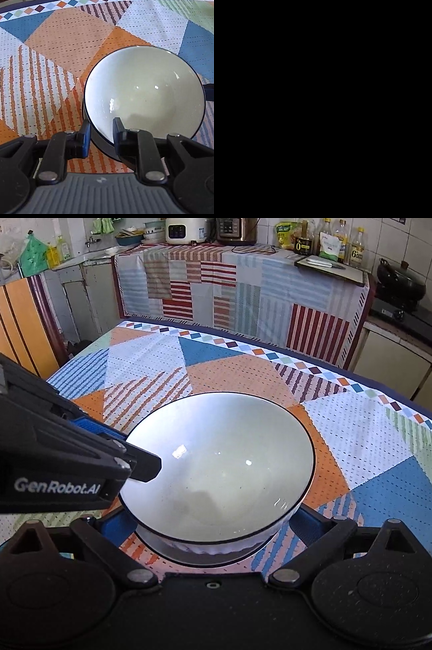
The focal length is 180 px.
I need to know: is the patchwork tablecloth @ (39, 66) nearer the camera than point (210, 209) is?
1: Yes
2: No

2

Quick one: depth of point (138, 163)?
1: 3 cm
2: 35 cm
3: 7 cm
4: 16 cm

3

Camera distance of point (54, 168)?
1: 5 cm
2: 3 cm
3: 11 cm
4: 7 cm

4

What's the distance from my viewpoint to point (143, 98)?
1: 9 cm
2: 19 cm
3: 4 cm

2

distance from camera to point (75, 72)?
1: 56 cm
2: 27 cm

2

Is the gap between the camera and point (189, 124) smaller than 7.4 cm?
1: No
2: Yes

1

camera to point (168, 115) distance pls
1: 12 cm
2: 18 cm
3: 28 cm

2

